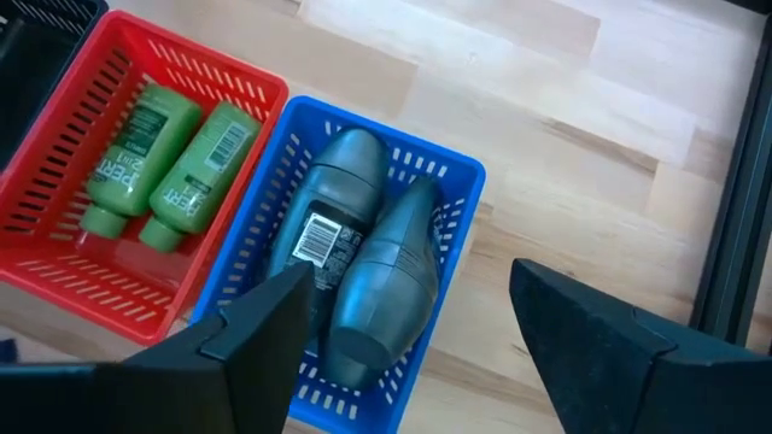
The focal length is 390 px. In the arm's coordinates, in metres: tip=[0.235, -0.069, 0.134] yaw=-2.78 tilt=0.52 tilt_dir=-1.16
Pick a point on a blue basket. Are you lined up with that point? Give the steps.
Blue basket: pixel (467, 181)
Going straight down, the gripper lands at: (413, 283)
Offset right in the picture ≈ 0.031 m
Offset up in the picture ≈ 0.054 m
Picture right, in the arm's axes = (cos(yaw), sin(yaw)) = (cos(-2.78), sin(-2.78)) = (-0.935, -0.354)
Picture up, in the arm's axes = (-sin(yaw), cos(yaw)) = (0.354, -0.935)
Move = offset right · picture right + offset up · picture up = 0.031 · (-0.935, -0.354) + 0.054 · (0.354, -0.935) = (-0.010, -0.061) m
New position = tip + move = (0.235, -0.069) + (-0.010, -0.061) = (0.225, -0.130) m
Length of the move = √((-0.010)² + (-0.061)²) = 0.062 m
Lined up (within 0.02 m)? 0.062 ≥ 0.02, so no
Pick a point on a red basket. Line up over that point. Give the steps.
Red basket: pixel (72, 258)
Going straight down, the gripper lands at: (413, 283)
Offset right in the picture ≈ -0.200 m
Offset up in the picture ≈ 0.012 m
Picture right, in the arm's axes = (cos(yaw), sin(yaw)) = (cos(-2.78), sin(-2.78)) = (-0.935, -0.354)
Picture up, in the arm's axes = (-sin(yaw), cos(yaw)) = (0.354, -0.935)
Move = offset right · picture right + offset up · picture up = -0.200 · (-0.935, -0.354) + 0.012 · (0.354, -0.935) = (0.191, 0.060) m
New position = tip + move = (0.235, -0.069) + (0.191, 0.060) = (0.426, -0.009) m
Length of the move = √(0.191² + 0.060²) = 0.200 m
Lined up before moving (within 0.02 m)? 0.200 ≥ 0.02, so no
